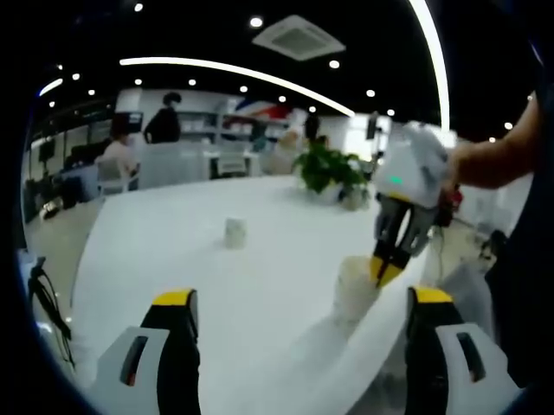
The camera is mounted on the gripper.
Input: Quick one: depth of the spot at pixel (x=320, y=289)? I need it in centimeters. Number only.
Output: 36.3
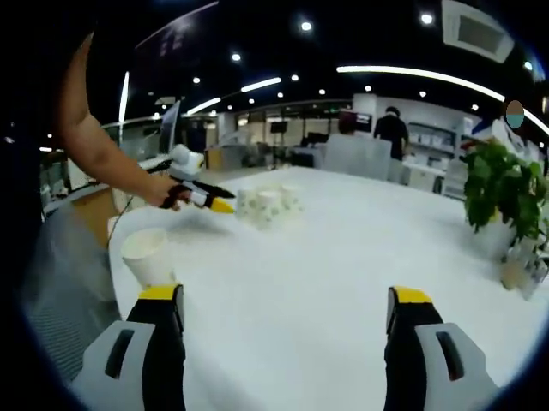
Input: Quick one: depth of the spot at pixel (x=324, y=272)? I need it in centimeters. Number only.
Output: 28.1
